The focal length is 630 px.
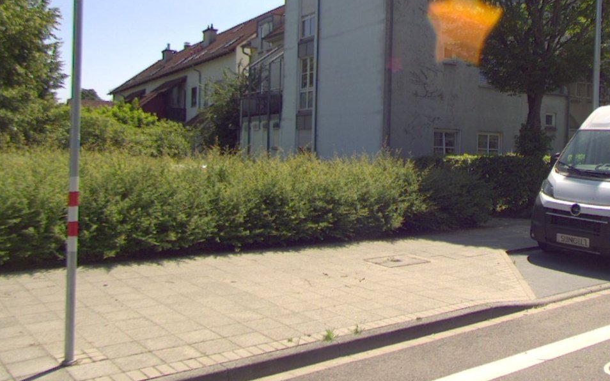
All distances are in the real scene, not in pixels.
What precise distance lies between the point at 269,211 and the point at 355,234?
5.60ft

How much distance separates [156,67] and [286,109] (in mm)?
38965

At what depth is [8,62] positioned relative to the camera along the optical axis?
19.1 m

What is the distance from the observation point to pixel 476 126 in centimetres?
2147

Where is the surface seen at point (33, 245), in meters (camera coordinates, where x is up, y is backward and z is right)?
(-0.61, -7.74, -3.12)

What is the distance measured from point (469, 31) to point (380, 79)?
5.21m

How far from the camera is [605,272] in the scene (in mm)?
8438

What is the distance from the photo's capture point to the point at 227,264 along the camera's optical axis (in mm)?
7861

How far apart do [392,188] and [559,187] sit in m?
2.87

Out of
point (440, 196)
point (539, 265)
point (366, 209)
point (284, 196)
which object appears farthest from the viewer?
point (440, 196)

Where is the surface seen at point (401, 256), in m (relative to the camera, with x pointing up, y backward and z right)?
(-0.89, -8.86, 1.37)

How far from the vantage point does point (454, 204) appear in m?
11.8

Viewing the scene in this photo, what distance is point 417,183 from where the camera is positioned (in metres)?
11.3

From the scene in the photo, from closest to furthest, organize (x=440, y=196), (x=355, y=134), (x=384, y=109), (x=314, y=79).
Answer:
(x=440, y=196), (x=384, y=109), (x=355, y=134), (x=314, y=79)

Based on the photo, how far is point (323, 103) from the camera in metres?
23.4

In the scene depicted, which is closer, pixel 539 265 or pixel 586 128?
pixel 539 265

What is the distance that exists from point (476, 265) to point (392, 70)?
1232 cm

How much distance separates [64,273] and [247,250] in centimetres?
250

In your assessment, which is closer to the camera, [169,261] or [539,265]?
[169,261]

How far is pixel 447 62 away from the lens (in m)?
20.8

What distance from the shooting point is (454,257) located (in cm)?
889

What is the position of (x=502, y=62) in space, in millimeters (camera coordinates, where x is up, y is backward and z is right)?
(2998, -14995, 4812)

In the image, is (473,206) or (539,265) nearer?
(539,265)
